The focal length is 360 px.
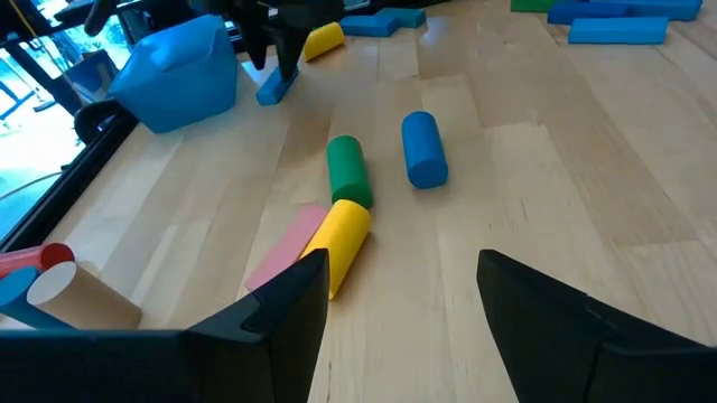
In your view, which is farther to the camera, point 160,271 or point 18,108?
point 18,108

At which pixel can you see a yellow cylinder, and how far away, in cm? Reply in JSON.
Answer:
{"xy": [345, 228], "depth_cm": 23.5}

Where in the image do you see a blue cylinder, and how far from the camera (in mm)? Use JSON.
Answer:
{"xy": [425, 148], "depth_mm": 262}

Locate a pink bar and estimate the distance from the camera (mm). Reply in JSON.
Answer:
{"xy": [289, 249], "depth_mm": 249}

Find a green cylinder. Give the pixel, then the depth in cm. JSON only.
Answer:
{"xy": [348, 168], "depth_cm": 27.0}

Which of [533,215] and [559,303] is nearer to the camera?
[559,303]

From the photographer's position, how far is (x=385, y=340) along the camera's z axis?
0.674ft

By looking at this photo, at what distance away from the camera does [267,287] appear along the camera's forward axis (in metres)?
0.079

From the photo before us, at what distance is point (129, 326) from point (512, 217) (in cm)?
27.3

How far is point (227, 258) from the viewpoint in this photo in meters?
0.279

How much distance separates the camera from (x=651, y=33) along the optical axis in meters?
0.321

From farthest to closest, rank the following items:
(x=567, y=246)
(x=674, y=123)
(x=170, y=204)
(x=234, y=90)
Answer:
(x=234, y=90)
(x=170, y=204)
(x=674, y=123)
(x=567, y=246)

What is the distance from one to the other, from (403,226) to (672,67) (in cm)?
26.7

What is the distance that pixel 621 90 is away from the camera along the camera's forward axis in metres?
0.296

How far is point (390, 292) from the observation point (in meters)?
0.226

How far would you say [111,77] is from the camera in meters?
2.526

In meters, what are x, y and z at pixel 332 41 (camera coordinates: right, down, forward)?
(-0.040, -0.218, 0.482)

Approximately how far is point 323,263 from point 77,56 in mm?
3155

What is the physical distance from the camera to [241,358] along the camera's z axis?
50 mm

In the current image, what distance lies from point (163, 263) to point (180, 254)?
16 millimetres

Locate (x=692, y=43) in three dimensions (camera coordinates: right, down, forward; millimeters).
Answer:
(288, -142, 313)
